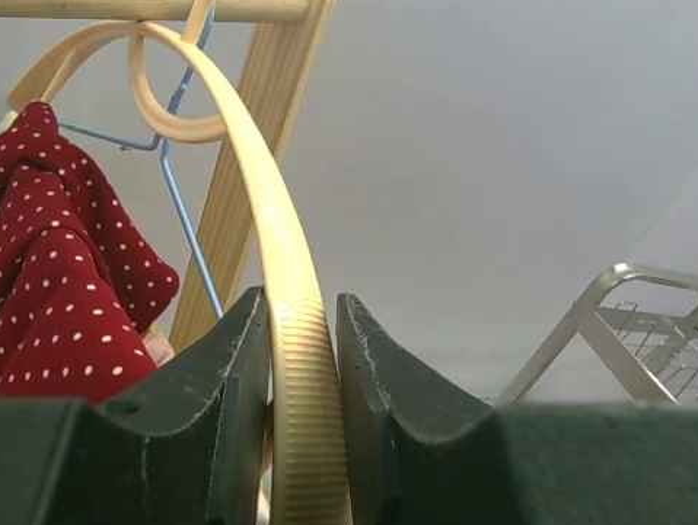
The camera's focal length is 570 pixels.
The surface at 652,12 is farther from the camera than the surface at 194,521 by 23.2 in.
Comparing how far the surface at 417,80 and the surface at 535,328 are from the camera, the farther is the surface at 535,328.
Between the surface at 257,51 and the surface at 331,276, the one lying at greater depth is the surface at 331,276.
The surface at 451,44 sits 22.9 in from the camera.
